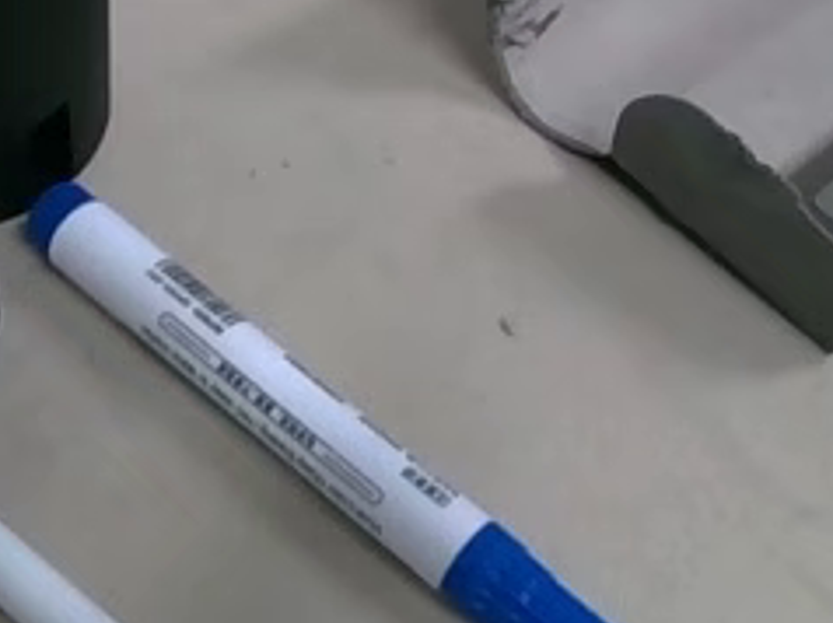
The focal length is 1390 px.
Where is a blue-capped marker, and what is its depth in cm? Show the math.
Location: (229, 358)
Endpoints: (313, 485), (366, 420)
Span in the image = sqrt((366 - 313)^2 + (485 - 420)^2) = 84 px
True span ≈ 1.2 cm
Depth = focal length * true span / span in the image = 1390 * 1.2 / 84 = 19.9 cm
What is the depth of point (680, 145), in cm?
23.9
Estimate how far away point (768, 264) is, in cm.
23.5
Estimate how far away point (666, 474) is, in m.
0.216
